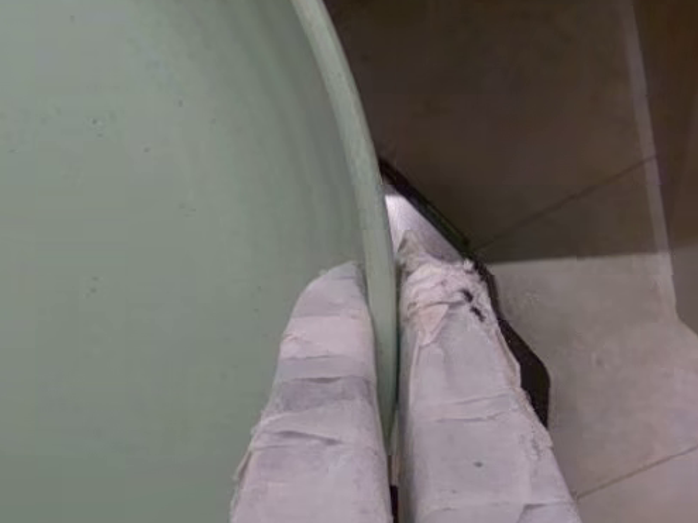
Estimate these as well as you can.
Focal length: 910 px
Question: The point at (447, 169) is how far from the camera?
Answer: 116.2 cm

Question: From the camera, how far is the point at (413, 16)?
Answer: 116.3 cm

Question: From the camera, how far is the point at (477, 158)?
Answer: 115.1 cm

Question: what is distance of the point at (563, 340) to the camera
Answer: 113.9 cm

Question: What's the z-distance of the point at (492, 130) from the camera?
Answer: 114.6 cm

